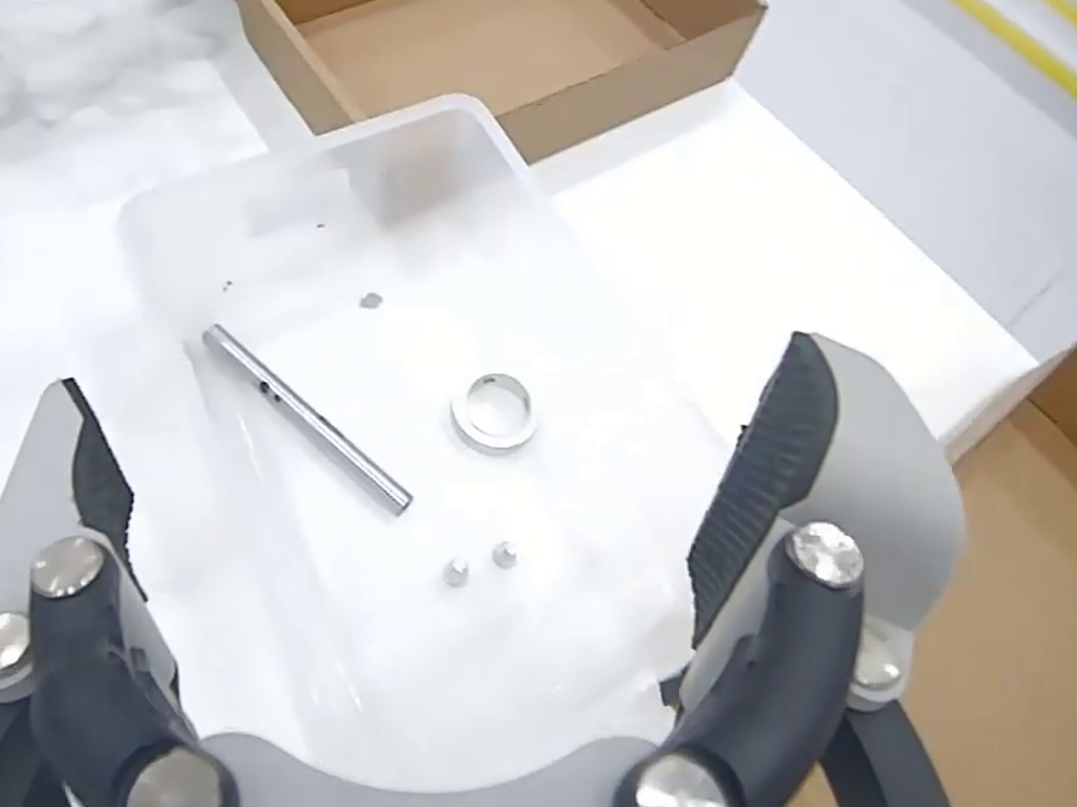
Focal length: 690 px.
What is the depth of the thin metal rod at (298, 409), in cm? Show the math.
Real size ≈ 14.8 cm
Edge pixels: (207, 329), (407, 506)
Size in pixels = sqrt((407 - 207)^2 + (506 - 329)^2) = 267 px
Distance from the camera = focal length * real size / size in pixels = 690 * 14.8 / 267 = 38.2 cm
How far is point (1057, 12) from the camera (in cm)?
154.4
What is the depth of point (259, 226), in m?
0.38
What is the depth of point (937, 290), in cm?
46.4
